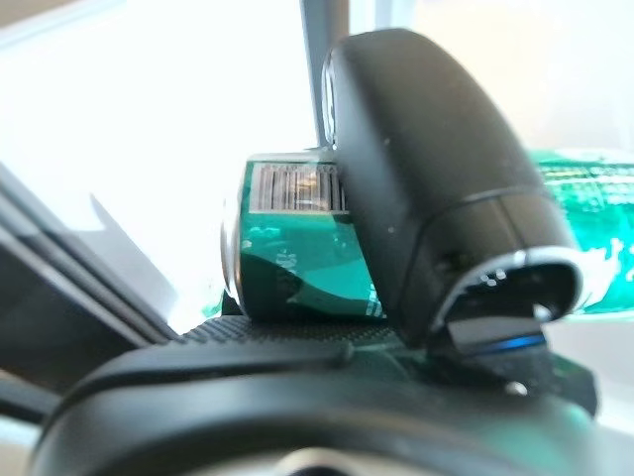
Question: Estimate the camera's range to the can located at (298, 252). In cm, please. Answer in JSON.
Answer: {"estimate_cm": 7.2}

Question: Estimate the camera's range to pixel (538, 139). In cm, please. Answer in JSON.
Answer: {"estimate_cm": 29.6}

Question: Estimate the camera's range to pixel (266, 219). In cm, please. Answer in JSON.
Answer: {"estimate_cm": 7.2}

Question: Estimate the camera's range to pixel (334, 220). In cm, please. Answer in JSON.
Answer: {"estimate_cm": 7.2}

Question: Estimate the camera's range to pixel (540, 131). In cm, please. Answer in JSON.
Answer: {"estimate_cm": 29.0}

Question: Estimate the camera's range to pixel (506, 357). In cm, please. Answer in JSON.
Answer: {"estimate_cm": 5.0}

